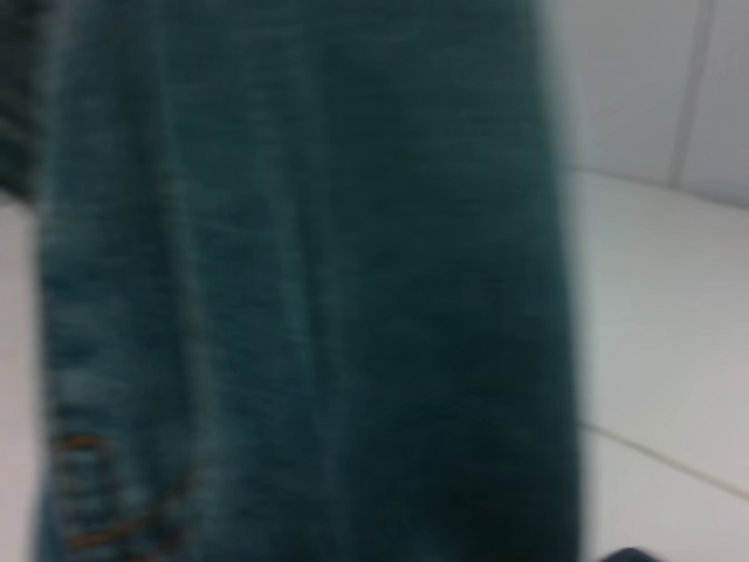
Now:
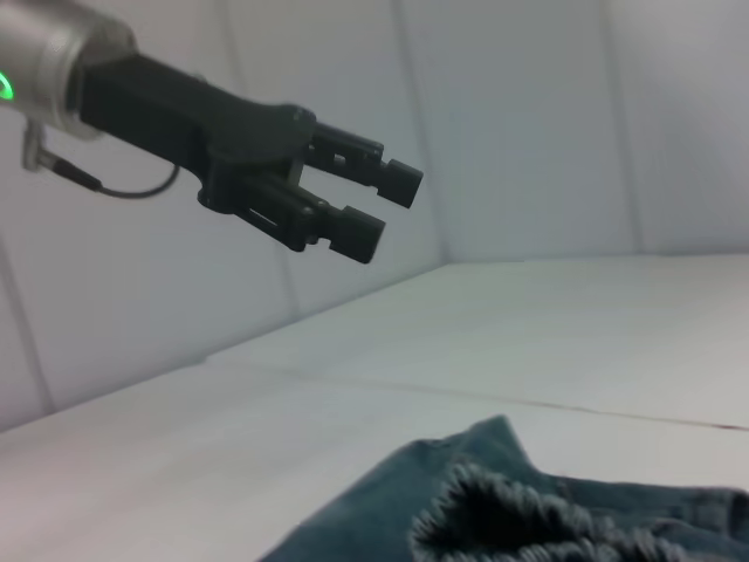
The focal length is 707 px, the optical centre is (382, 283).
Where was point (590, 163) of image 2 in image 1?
[664, 58]
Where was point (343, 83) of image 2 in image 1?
out of view
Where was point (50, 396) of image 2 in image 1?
out of view
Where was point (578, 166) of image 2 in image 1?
[647, 59]
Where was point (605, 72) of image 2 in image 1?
out of view
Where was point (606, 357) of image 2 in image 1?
[673, 356]
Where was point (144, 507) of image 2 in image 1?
out of view
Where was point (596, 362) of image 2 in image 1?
[658, 361]
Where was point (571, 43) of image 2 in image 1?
out of view
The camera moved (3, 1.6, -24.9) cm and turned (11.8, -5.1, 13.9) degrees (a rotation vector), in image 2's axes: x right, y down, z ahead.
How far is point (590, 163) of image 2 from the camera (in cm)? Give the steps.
Match in image 1: (664, 58)
Lens distortion: small
Corrected for the turn = (664, 58) rotated by (-11.8, 5.1, -13.9) degrees = (677, 138)
Disparity in x = 677 - 590 = 87 px
Pixels from centre = 677 - 382 = 295 px
Depth = (focal length * move right - pixels from centre * move ahead) / disparity = (707 * 3 - 295 * (-24.9)) / 87 = (2121 - (-7345.5)) / 87 = 9466.5 / 87 = 108.8 cm
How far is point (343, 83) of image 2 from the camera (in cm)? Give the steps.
Match in image 1: out of view, so can't triangulate
Depth ≈ 110.7 cm
